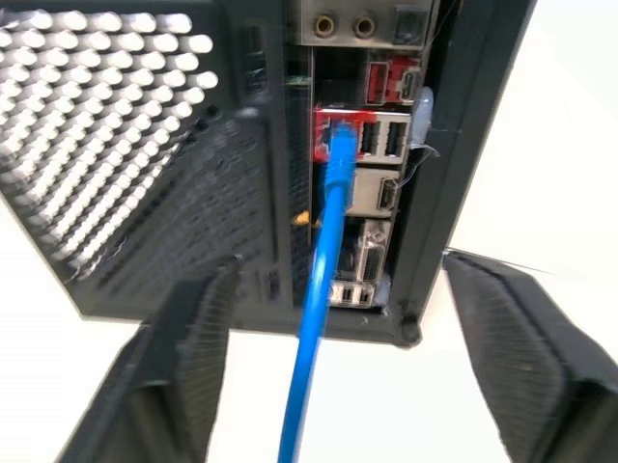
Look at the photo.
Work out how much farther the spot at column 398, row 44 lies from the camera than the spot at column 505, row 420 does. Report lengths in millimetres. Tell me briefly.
It's 39 millimetres deeper.

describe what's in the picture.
a blue cable runs up to a column of ports on a black computer case with a perforated panel, with dark gripper fingers in the foreground and a white background.

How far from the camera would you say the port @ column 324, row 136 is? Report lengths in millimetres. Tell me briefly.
Roughly 137 millimetres from the viewpoint.

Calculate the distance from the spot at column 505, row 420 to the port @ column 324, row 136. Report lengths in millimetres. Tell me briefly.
Straight line: 100 millimetres.

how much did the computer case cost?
can't tell from the photo

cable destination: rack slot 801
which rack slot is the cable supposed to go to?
rack slot 801

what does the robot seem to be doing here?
it seems to be plugging a cable into a port on the back of a computer, or unplugging it.

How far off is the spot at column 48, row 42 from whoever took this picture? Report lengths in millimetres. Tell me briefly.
Estimated at 128 millimetres.

